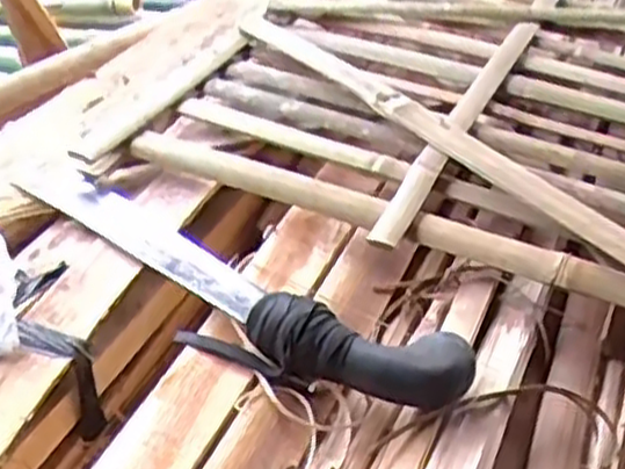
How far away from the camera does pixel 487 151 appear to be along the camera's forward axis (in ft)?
2.220

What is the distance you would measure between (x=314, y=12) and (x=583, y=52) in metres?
0.265

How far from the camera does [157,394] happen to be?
0.527 m

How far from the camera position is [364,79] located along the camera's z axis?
74.4 cm

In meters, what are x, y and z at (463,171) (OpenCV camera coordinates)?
(0.118, -0.049, 0.672)

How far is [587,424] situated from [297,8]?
0.522 meters

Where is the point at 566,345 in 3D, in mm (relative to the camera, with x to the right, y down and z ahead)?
(179, 78, 605)

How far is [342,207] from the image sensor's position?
2.109ft

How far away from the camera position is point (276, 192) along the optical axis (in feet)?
2.146

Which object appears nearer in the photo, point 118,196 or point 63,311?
point 63,311

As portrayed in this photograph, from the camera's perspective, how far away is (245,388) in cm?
53.6

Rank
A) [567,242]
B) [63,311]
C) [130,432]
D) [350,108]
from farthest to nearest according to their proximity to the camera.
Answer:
[350,108] > [567,242] > [63,311] > [130,432]

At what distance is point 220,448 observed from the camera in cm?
50.8

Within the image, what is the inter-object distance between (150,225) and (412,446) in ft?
0.845

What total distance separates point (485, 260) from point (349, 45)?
0.325 metres

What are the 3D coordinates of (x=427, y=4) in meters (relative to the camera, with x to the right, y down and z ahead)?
(0.119, -0.239, 0.893)

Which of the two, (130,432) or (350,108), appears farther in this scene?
(350,108)

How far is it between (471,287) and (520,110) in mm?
212

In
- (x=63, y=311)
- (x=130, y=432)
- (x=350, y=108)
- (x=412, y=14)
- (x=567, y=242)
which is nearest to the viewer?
(x=130, y=432)

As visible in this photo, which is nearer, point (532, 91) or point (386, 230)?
point (386, 230)

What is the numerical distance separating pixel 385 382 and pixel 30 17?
2.300ft

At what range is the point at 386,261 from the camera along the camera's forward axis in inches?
24.58

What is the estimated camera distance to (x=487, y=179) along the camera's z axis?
66.4cm
